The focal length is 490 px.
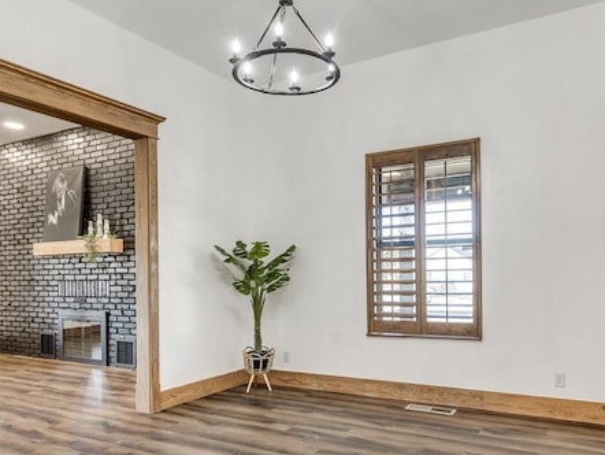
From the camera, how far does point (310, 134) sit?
529 cm

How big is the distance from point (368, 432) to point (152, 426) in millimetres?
1762

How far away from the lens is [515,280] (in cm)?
407

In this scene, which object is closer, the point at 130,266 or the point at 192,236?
the point at 192,236

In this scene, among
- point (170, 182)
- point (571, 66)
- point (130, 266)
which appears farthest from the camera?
point (130, 266)

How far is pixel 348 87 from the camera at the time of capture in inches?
200

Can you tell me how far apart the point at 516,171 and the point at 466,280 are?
3.40 feet

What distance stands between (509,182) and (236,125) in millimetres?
3019

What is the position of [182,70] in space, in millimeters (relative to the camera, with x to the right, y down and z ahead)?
(-1184, -1555, 5023)

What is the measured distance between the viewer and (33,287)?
24.9 feet

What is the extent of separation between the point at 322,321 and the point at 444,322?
4.29 feet

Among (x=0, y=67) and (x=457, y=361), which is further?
(x=457, y=361)

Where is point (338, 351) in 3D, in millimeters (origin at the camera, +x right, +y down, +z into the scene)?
(379, 1282, 4950)

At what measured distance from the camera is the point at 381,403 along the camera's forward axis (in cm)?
446

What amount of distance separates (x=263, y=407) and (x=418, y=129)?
2.99m

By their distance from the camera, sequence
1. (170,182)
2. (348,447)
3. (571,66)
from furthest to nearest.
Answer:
(170,182), (571,66), (348,447)

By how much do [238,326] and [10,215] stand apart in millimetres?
4849

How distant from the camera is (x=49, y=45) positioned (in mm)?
3832

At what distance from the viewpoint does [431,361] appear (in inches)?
174

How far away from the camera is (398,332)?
460 cm

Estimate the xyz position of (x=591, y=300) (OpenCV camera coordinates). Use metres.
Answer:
(2.32, 0.59, 3.75)

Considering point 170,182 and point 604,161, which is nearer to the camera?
point 604,161

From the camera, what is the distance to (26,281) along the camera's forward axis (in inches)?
303
